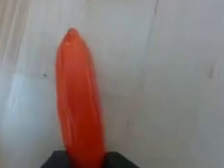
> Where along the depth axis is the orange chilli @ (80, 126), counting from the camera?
It's 10 cm away.
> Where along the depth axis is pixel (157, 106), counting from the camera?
It's 11 cm away.
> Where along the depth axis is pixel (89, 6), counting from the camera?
It's 11 cm away.
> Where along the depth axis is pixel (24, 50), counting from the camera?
It's 10 cm away.
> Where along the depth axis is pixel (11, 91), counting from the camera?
It's 10 cm away.
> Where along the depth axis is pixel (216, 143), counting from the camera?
It's 11 cm away.
